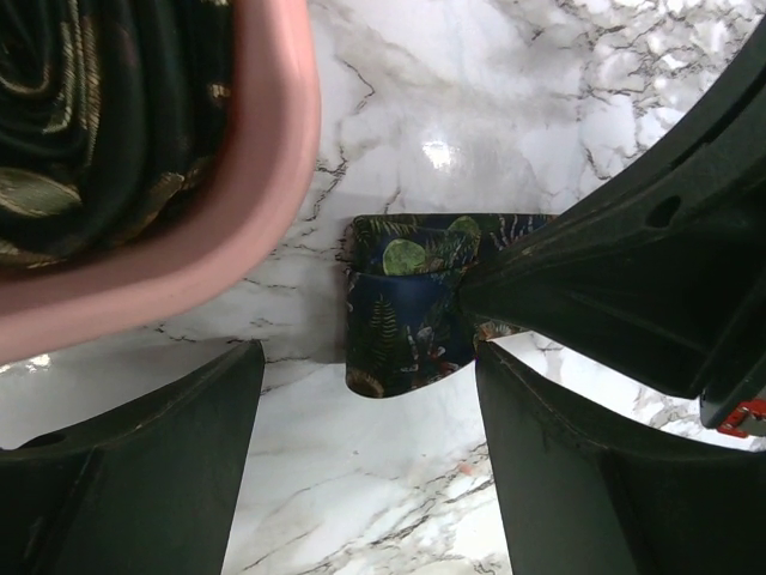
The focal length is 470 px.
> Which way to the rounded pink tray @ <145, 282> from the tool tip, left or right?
Left
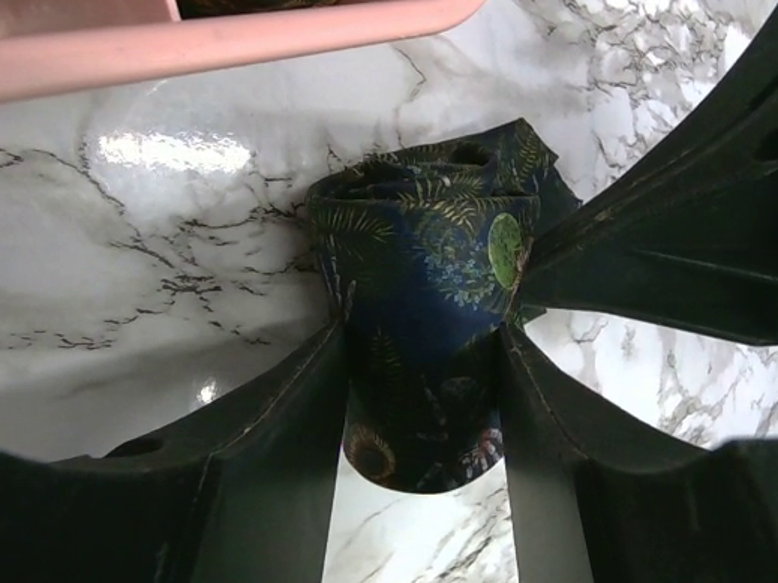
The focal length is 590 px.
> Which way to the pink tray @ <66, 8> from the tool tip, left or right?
Left
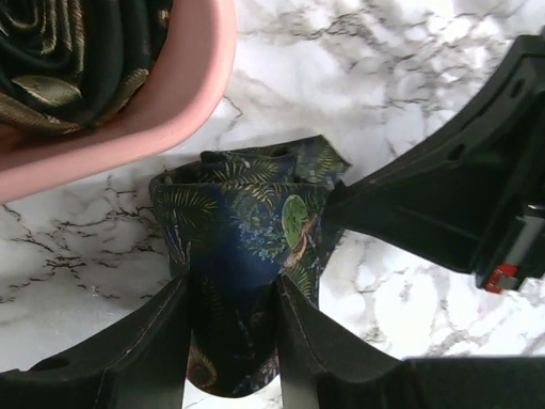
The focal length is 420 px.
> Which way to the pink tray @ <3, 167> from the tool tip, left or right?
Left
